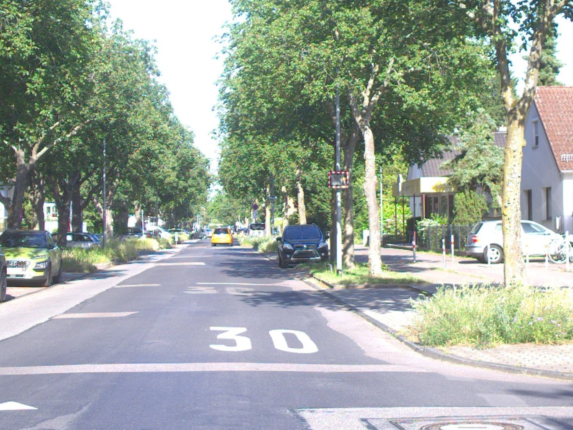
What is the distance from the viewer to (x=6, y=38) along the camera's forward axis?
37332 mm

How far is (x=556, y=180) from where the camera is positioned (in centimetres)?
5444

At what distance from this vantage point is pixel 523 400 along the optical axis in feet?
40.2

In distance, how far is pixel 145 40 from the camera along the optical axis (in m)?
60.4

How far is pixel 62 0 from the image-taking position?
3410 cm

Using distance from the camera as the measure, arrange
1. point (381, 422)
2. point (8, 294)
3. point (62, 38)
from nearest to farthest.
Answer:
point (381, 422) → point (8, 294) → point (62, 38)

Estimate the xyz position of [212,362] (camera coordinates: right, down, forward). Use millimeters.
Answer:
(-807, 1607, 15757)

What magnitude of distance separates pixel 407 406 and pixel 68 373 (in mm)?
4381

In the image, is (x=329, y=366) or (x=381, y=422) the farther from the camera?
(x=329, y=366)

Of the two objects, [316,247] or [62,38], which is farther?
[316,247]

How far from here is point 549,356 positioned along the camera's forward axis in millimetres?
15918

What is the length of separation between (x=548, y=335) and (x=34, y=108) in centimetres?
2282

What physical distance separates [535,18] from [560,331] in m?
5.78

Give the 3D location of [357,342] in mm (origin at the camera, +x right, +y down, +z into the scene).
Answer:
(949, 1685, 19206)

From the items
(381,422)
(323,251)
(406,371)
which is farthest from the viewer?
(323,251)

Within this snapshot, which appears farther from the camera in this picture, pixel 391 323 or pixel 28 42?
pixel 28 42

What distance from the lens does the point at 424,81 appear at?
41.7 meters

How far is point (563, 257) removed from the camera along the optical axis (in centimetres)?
4572

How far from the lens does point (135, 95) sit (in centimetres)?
5358

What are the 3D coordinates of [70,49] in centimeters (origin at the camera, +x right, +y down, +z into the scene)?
(-544, -415, 3612)

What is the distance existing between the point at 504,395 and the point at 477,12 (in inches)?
274

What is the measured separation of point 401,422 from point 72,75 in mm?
25249

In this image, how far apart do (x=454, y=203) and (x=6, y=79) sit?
46.3 m
